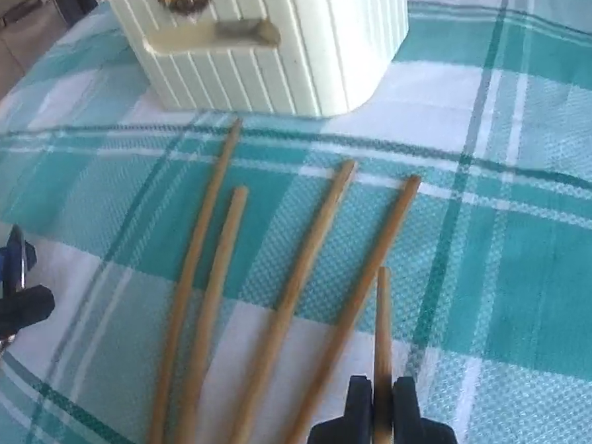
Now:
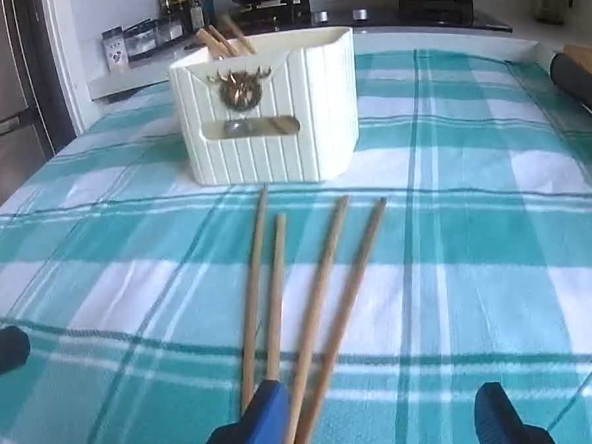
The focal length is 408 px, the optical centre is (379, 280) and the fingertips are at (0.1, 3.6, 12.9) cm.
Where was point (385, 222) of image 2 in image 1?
[407, 231]
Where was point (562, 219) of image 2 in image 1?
out of view
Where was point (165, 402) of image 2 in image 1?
out of view
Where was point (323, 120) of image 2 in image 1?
[321, 22]
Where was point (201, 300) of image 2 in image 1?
[113, 340]
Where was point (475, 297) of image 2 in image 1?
out of view
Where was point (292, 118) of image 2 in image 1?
[266, 21]
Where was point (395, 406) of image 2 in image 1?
out of view
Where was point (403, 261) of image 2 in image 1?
[413, 336]
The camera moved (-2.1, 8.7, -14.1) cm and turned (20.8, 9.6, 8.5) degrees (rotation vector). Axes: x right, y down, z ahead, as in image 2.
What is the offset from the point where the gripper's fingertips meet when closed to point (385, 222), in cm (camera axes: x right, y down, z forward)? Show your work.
In image 1: (407, 231)
Lens distortion: small
Without the rotation = (407, 231) rotated by (-20.8, -9.6, -8.5) degrees = (341, 383)
Disparity in y = 383 - 222 = 161 px
Pixels from centre = 383 - 280 = 103 px
Depth = (focal length · move down - pixels from centre · move ahead) / disparity = (408 · 8.7 - 103 · (-14.1)) / 161 = (3549.6 - (-1452.3)) / 161 = 5001.9 / 161 = 31.1 cm
Right of the camera = (x - centre x) · depth / focal length = (385 - 379) · 31.1 / 408 = 0.5 cm
Down from the camera = (y - centre y) · depth / focal length = (222 - 280) · 31.1 / 408 = -4.4 cm
From the fingertips = (right, down, depth) - fingertips = (0.5, -4.4, 31.1) - (0.1, 3.6, 12.9) = (0.4, -8.0, 18.2) cm
Between the fingers? no
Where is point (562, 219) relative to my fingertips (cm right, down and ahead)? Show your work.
In image 1: out of view, so can't triangulate
Estimated depth ≈ 30.9 cm
Right of the camera ≈ 15.1 cm
Down from the camera ≈ -5.0 cm
From the fingertips = (right, down, depth) - fingertips = (15.1, -5.0, 30.9) - (0.1, 3.6, 12.9) = (15.0, -8.6, 18.0) cm
Between the fingers? no
